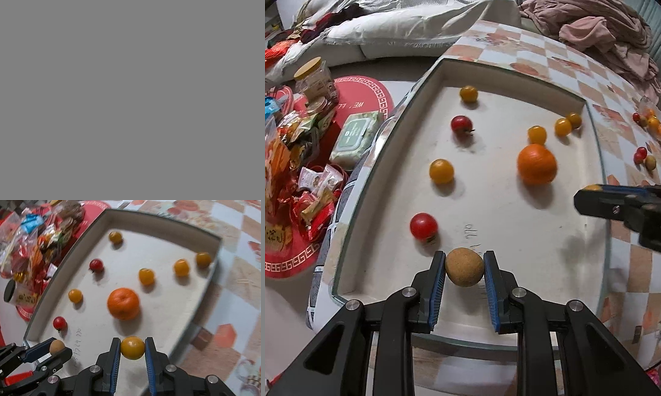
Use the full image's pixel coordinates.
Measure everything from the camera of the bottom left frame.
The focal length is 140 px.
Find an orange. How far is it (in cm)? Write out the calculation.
Location: (123, 303)
Edges: (106, 304), (140, 303)
Apparent size = sqrt((140 - 106)**2 + (304 - 303)**2) = 34 px
True size ~ 3.8 cm
Distance = focal length * true size / apparent size = 140 * 3.8 / 34 = 15.6 cm
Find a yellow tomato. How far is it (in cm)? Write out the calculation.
Location: (132, 348)
Edges: (132, 336), (132, 360)
Apparent size = 360 - 336 = 24 px
True size ~ 2.0 cm
Distance = focal length * true size / apparent size = 140 * 2.0 / 24 = 11.7 cm
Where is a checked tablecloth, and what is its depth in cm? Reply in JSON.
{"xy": [249, 279], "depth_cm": 14.4}
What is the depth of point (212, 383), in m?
0.06
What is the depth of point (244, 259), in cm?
15.1
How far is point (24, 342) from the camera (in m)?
0.19
